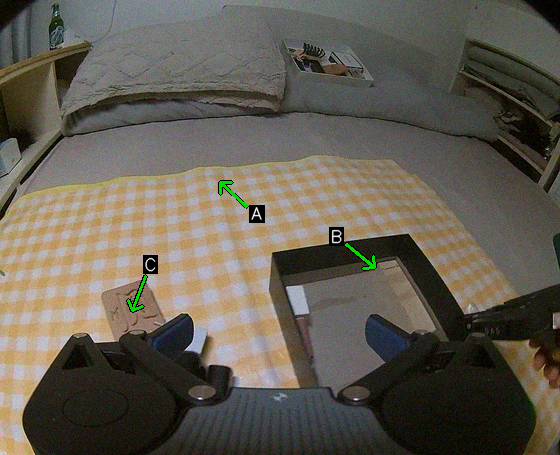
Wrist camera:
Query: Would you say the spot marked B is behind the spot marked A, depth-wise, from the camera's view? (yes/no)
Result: No.
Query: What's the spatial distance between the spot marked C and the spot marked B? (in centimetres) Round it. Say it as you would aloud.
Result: Thirty-three centimetres.
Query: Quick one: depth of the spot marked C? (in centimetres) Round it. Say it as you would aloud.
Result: Twenty-six centimetres.
